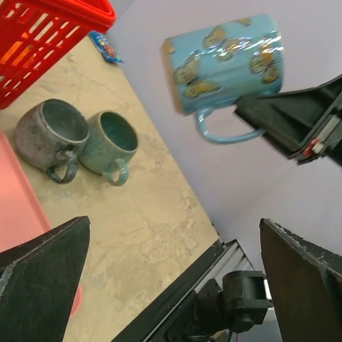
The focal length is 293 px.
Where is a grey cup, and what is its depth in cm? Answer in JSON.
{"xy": [51, 133], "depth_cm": 40.0}
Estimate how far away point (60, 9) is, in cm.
30.3
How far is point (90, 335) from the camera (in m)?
0.387
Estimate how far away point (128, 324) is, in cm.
43.8
